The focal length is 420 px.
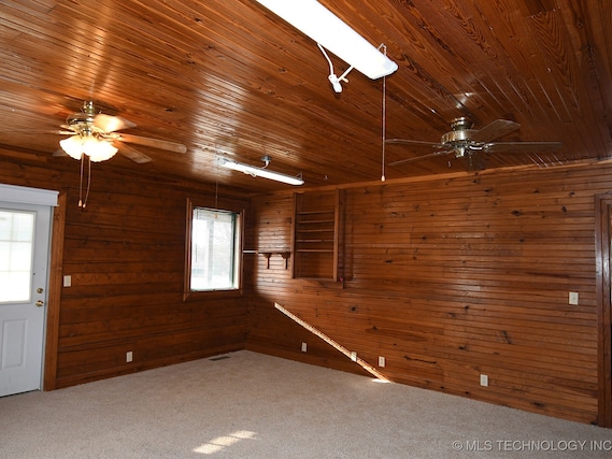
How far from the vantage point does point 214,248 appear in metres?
6.53

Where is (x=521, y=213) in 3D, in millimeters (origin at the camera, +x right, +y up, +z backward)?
(2277, 172, -4461)

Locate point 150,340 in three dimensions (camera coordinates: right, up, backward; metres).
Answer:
(-2.06, -1.46, -5.52)

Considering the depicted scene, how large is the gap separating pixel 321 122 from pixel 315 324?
11.5 feet

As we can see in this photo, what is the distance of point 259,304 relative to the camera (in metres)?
6.69

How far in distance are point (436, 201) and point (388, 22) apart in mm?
3424

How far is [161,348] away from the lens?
565 centimetres

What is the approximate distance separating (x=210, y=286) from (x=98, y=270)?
177 cm

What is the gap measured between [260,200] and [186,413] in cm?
362

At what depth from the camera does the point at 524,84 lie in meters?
2.46

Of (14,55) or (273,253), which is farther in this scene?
(273,253)

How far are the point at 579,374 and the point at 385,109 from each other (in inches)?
127

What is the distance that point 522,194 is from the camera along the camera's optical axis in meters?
4.47

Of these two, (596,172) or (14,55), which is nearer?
(14,55)

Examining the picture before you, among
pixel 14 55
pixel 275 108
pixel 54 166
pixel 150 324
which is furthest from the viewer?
pixel 150 324

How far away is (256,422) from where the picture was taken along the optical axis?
381 centimetres

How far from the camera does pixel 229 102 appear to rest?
284cm

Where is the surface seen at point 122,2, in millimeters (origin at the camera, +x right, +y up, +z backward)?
(-770, 950, -1751)

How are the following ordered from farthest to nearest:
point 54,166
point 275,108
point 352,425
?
point 54,166
point 352,425
point 275,108

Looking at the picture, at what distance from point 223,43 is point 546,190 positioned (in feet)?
12.1

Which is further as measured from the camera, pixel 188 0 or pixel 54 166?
pixel 54 166

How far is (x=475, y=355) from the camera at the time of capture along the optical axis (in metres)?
4.61

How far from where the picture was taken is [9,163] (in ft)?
14.3
